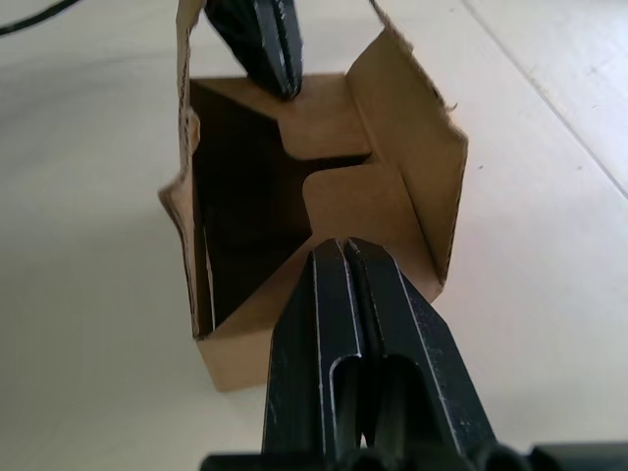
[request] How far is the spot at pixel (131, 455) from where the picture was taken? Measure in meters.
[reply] 0.123 meters
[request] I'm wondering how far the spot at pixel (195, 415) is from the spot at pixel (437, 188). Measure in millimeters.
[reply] 107 millimeters
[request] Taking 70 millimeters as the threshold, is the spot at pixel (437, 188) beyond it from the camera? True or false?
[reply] true
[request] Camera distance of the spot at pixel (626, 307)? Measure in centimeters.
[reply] 15.1 centimeters
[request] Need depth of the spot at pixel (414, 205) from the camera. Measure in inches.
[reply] 4.6 inches
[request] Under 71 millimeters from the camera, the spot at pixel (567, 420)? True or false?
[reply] false
